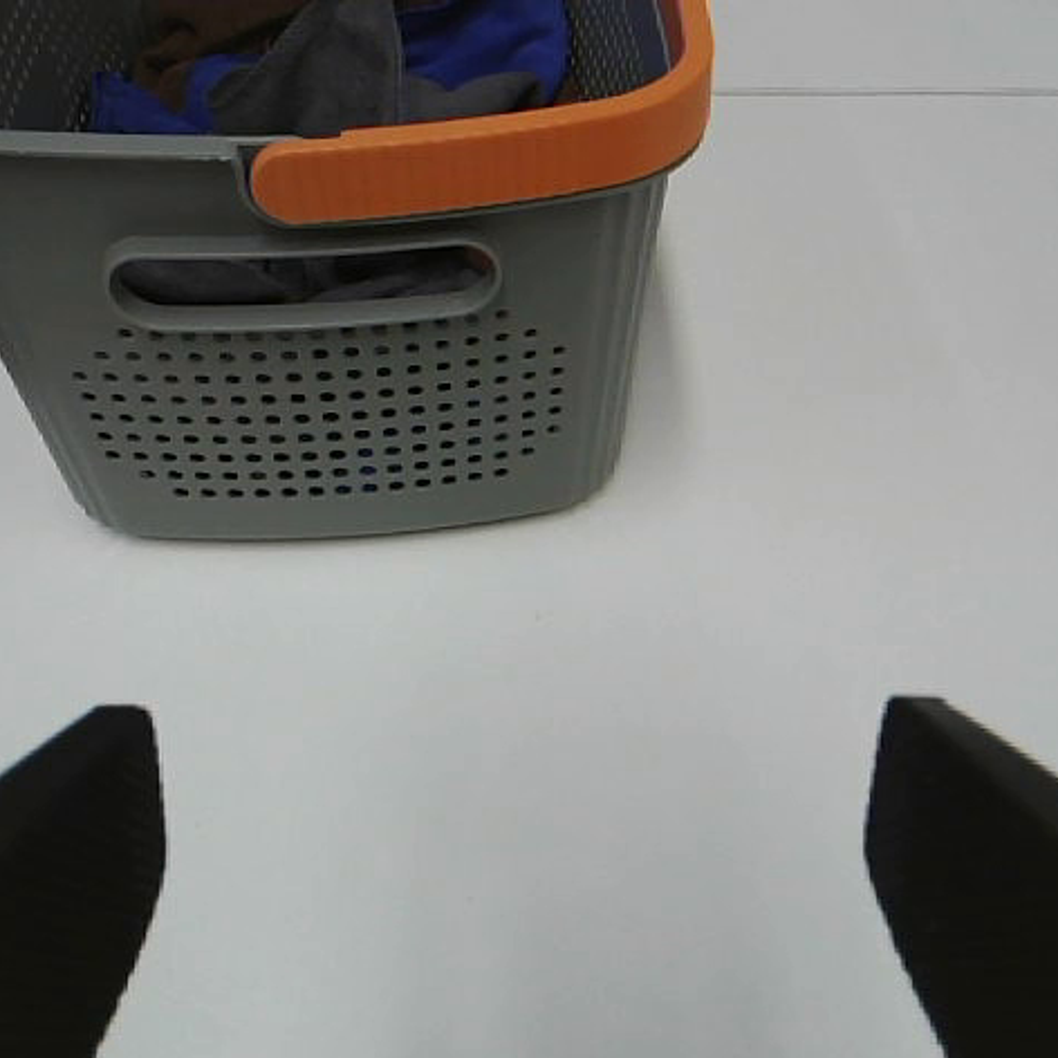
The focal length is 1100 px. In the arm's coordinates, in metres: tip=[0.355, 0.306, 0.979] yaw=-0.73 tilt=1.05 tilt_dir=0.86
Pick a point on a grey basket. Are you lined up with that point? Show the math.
Grey basket: at (364, 429)
Going straight down, the gripper lands: below the image
Gap right in the image ≈ -0.054 m
Gap up in the image ≈ 0.220 m
Image right, in the arm's axes = (cos(yaw), sin(yaw)) = (cos(-0.73), sin(-0.73)) = (0.745, -0.667)
Image up, in the arm's axes = (-sin(yaw), cos(yaw)) = (0.667, 0.745)
Move = gap right · image right + gap up · image up = -0.054 · (0.745, -0.667) + 0.220 · (0.667, 0.745) = (0.107, 0.200) m
Goal = tip + move = (0.355, 0.306) + (0.107, 0.200) = (0.462, 0.506) m
Distance to move = √(0.107² + 0.200²) = 0.227 m
Lined up (within 0.02 m)? 0.227 ≥ 0.02, so no
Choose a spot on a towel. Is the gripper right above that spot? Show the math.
Towel: at (328, 77)
Going straight down, the gripper lands: below the image
Gap right in the image ≈ -0.075 m
Gap up in the image ≈ 0.362 m
Image right, in the arm's axes = (cos(yaw), sin(yaw)) = (cos(-0.73), sin(-0.73)) = (0.745, -0.667)
Image up, in the arm's axes = (-sin(yaw), cos(yaw)) = (0.667, 0.745)
Move = gap right · image right + gap up · image up = -0.075 · (0.745, -0.667) + 0.362 · (0.667, 0.745) = (0.186, 0.320) m
Goal = tip + move = (0.355, 0.306) + (0.186, 0.320) = (0.541, 0.626) m
Distance to move = √(0.186² + 0.320²) = 0.370 m
Lined up (within 0.02 m)? 0.370 ≥ 0.02, so no
